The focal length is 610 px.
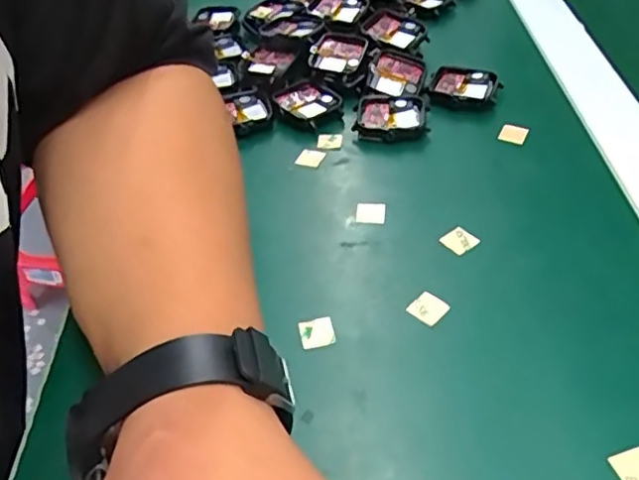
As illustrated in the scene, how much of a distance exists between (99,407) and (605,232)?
0.253 metres

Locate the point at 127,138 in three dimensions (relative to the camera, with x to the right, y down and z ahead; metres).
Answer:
(-0.085, -0.045, 0.270)

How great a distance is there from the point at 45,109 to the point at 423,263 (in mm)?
194

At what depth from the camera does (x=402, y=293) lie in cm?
30.2

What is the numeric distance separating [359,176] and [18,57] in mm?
195

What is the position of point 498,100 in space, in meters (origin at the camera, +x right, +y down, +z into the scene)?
(0.119, -0.093, 0.409)

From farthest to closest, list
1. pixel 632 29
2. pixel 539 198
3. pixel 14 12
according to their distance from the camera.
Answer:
pixel 632 29 → pixel 539 198 → pixel 14 12

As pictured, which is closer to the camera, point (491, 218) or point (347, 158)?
point (491, 218)

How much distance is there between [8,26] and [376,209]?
0.197 meters

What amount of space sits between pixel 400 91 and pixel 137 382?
28.7 cm

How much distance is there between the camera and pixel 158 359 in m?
0.199

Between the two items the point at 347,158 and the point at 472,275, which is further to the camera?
the point at 347,158

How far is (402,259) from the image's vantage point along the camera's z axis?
1.045 feet

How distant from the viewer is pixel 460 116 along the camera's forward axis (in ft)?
1.338

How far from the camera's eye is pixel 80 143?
0.276 metres

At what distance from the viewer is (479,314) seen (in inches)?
11.49

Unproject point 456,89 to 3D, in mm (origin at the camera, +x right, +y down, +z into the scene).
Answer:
(92, -101, 412)

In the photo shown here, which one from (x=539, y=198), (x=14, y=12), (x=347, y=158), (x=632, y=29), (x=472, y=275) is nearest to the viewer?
(x=14, y=12)

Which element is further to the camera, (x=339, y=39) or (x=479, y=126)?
(x=339, y=39)

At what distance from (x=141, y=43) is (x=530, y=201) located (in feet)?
0.722

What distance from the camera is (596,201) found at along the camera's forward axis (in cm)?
33.3

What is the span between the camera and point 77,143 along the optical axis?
0.911 ft

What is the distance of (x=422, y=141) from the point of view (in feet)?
1.279
